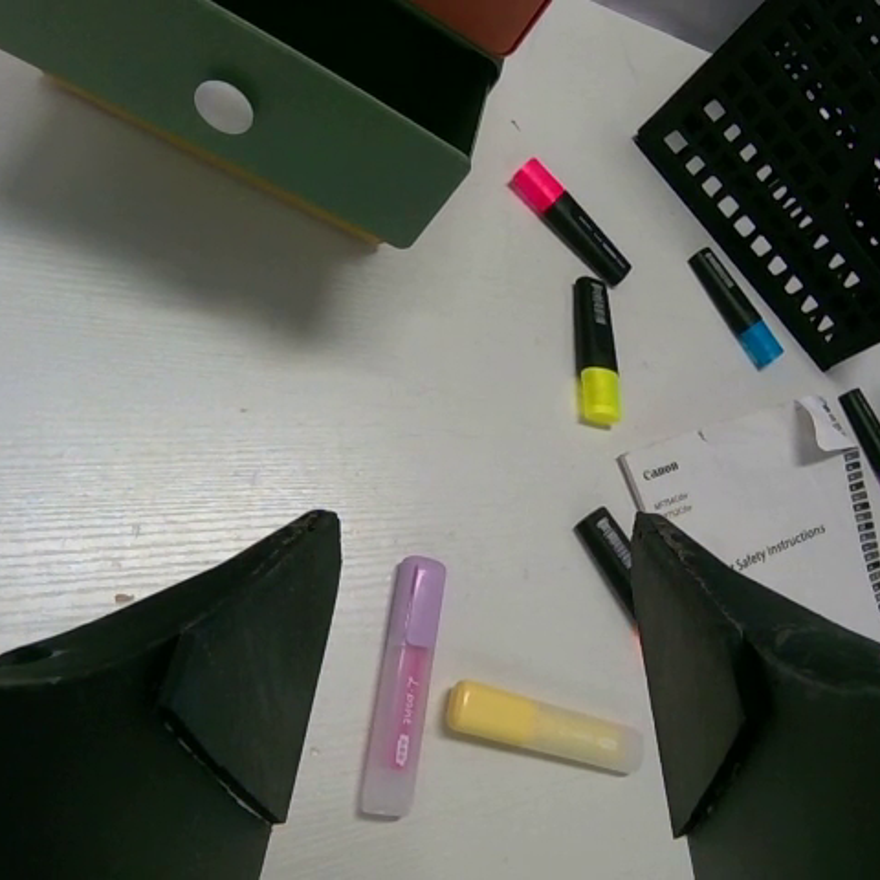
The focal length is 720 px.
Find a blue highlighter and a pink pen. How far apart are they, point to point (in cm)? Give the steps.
Blue highlighter: at (728, 297), depth ≈ 56.6 cm
Pink pen: at (402, 697), depth ≈ 33.2 cm
Offset across the image ≈ 32.3 cm
Depth offset = 56.6 - 33.2 = 23.4 cm
Distance = sqrt(offset across the image^2 + depth offset^2) = sqrt(32.3^2 + 23.4^2) = 39.9 cm
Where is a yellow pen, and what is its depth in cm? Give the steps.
Location: (483, 714)
Edges: (539, 752), (550, 705)
Span in the image = sqrt((550 - 539)^2 + (752 - 705)^2) = 48 px
True span ≈ 2.3 cm
Distance = focal length * true span / span in the image = 720 * 2.3 / 48 = 34.5 cm
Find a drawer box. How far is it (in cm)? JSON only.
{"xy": [378, 165], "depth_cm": 29.7}
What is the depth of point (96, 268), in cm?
33.9
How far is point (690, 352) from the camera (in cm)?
53.9
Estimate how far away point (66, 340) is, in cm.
32.2
